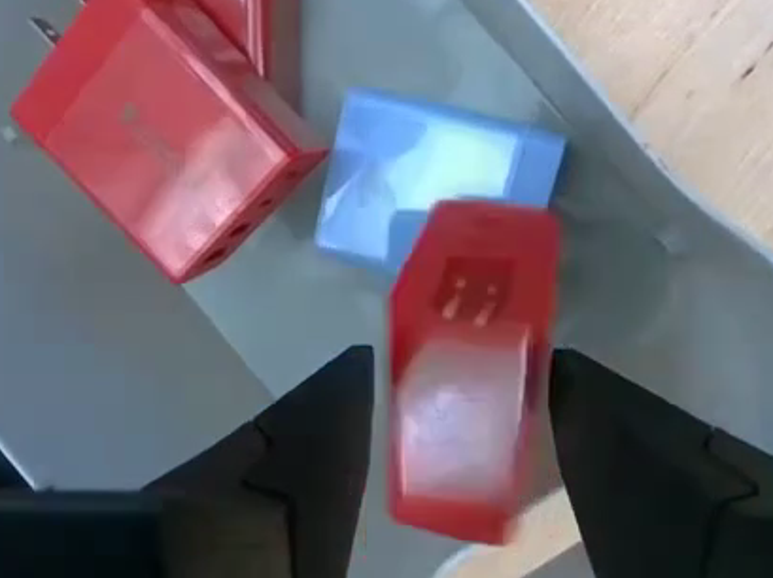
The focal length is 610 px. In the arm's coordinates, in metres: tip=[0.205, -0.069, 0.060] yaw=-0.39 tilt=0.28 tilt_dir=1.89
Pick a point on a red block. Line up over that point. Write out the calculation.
Red block: at (469, 346)
Where the gripper would land: (459, 373)
Offset right in the image ≈ 0.003 m
Offset up in the image ≈ 0.008 m
Image right, in the arm's axes = (cos(yaw), sin(yaw)) = (cos(-0.39), sin(-0.39)) = (0.925, -0.380)
Image up, in the arm's axes = (-sin(yaw), cos(yaw)) = (0.380, 0.925)
Move = offset right × image right + offset up × image up = 0.003 × (0.925, -0.380) + 0.008 × (0.380, 0.925) = (0.006, 0.006) m
Goal = tip + move = (0.205, -0.069) + (0.006, 0.006) = (0.211, -0.063) m
Length of the move = √(0.006² + 0.006²) = 0.008 m
Lined up before the move (within 0.02 m)? 0.008 < 0.02, so yes
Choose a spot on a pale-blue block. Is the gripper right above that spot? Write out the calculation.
Pale-blue block: at (435, 167)
Where the gripper would land: (459, 373)
Offset right in the image ≈ -0.010 m
Offset up in the image ≈ 0.037 m
Image right, in the arm's axes = (cos(yaw), sin(yaw)) = (cos(-0.39), sin(-0.39)) = (0.925, -0.380)
Image up, in the arm's axes = (-sin(yaw), cos(yaw)) = (0.380, 0.925)
Move = offset right × image right + offset up × image up = -0.010 × (0.925, -0.380) + 0.037 × (0.380, 0.925) = (0.005, 0.038) m
Goal = tip + move = (0.205, -0.069) + (0.005, 0.038) = (0.210, -0.031) m
Length of the move = √(0.005² + 0.038²) = 0.038 m
Lined up (within 0.02 m)? 0.038 ≥ 0.02, so no
